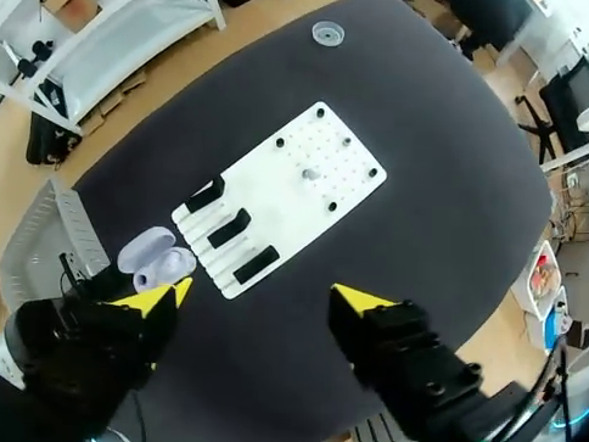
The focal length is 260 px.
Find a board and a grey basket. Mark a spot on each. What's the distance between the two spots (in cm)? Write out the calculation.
Board: at (289, 188), depth ~ 36.6 cm
Grey basket: at (43, 240), depth ~ 42.2 cm
Difference across the image ~ 54.5 cm
Depth difference = 42.2 - 36.6 = 5.6 cm
Distance = sqrt(difference across the image**2 + depth difference**2) = sqrt(54.5**2 + 5.6**2) = 54.8 cm
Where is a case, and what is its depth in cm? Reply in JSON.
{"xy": [158, 258], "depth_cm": 17.3}
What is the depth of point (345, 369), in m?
0.315
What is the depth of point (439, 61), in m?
0.376
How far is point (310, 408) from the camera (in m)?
0.308
